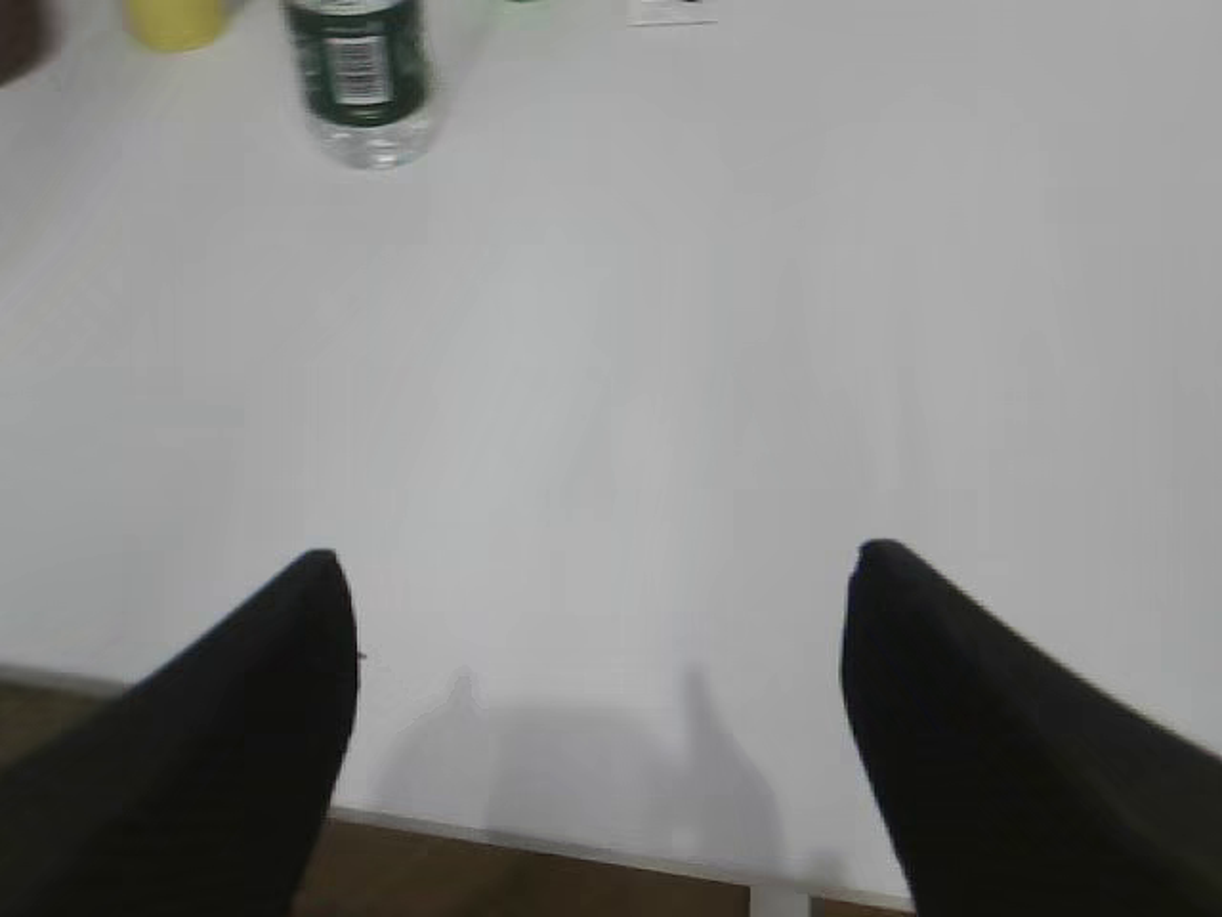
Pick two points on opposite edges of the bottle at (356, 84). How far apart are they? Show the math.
Actual size: about 5.3 cm
Endpoints: (304, 84), (430, 84)
Size in pixels = 430 - 304 = 126 px
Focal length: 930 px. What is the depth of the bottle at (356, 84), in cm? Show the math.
Depth = focal length * actual size / size in pixels = 930 * 5.3 / 126 = 39.1 cm
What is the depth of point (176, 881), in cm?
7.4
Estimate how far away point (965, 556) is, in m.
0.31
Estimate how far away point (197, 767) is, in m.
0.08
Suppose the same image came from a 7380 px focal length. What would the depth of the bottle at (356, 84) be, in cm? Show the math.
Depth = focal length * actual size / size in pixels = 7380 * 5.3 / 126 = 310.4 cm
